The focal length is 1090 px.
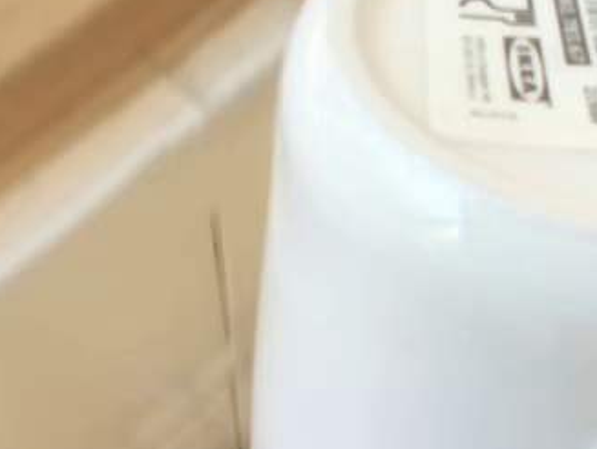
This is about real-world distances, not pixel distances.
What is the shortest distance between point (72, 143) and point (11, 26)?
0.036 m

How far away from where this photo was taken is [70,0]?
309mm

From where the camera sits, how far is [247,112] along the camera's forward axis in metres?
0.341

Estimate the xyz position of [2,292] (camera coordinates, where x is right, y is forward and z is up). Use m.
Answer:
(-0.083, 0.315, -0.019)

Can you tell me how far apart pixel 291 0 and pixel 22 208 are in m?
0.105

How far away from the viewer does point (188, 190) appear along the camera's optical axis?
1.120 ft

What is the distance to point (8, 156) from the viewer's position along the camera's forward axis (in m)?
0.315

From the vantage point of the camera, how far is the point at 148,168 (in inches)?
12.74

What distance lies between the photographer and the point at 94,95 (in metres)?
0.319

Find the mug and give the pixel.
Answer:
(561, 263)

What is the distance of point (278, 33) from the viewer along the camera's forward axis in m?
0.342

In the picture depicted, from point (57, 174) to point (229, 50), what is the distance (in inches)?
2.55

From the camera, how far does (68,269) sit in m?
0.327

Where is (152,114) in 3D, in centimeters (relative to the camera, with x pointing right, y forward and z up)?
(-4.3, 32.6, 3.3)
